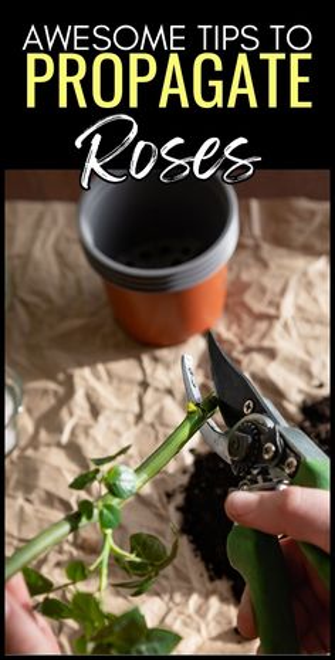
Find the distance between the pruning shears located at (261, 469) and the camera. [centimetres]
72.9 cm
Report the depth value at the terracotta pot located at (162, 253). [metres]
1.091 m
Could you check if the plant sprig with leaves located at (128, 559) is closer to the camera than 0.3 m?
No
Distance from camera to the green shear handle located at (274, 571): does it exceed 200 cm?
No
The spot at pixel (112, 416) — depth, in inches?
40.6 in
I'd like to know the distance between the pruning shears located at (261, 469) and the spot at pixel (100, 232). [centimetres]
38.7 cm
